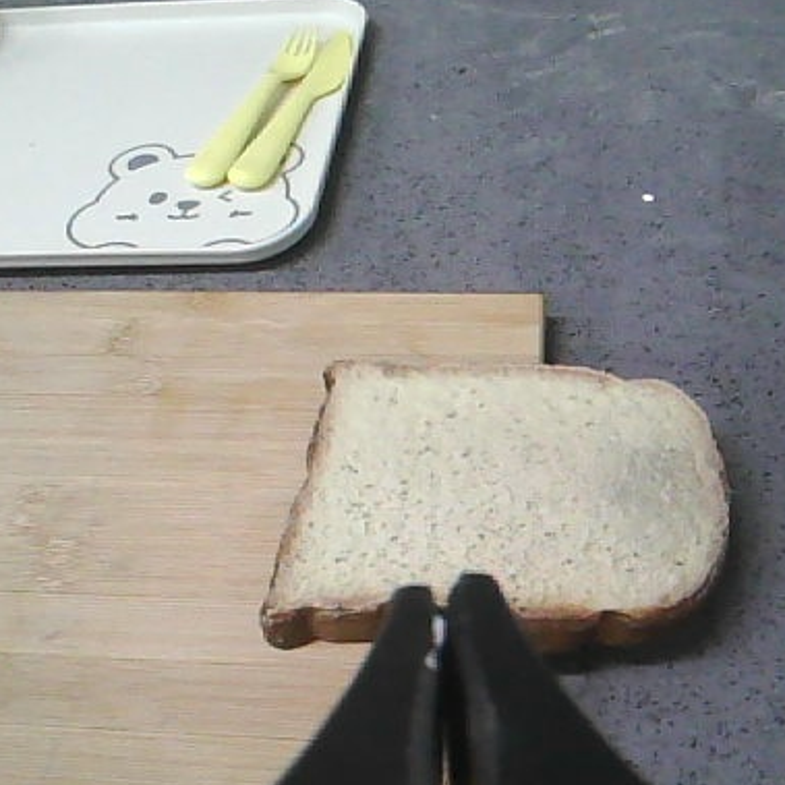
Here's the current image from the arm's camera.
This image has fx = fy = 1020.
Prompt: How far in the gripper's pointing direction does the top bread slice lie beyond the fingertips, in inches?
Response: 7.8 in

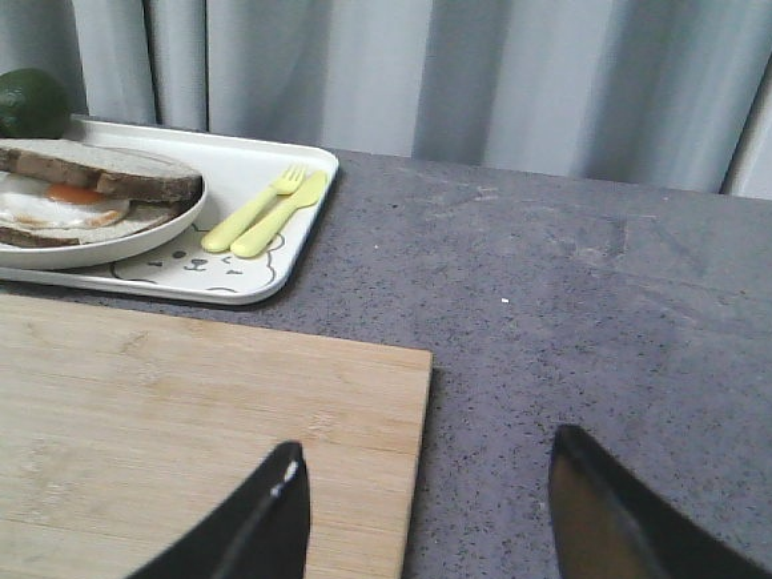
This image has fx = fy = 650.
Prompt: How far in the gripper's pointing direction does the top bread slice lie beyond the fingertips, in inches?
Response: 14.3 in

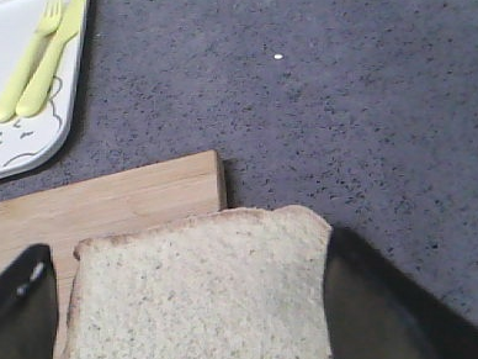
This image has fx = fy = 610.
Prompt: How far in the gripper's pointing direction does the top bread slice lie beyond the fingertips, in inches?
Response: 4.9 in

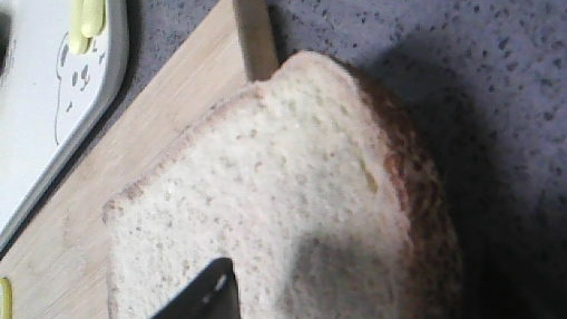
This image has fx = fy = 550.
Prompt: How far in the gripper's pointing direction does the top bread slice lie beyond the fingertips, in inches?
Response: 1.0 in

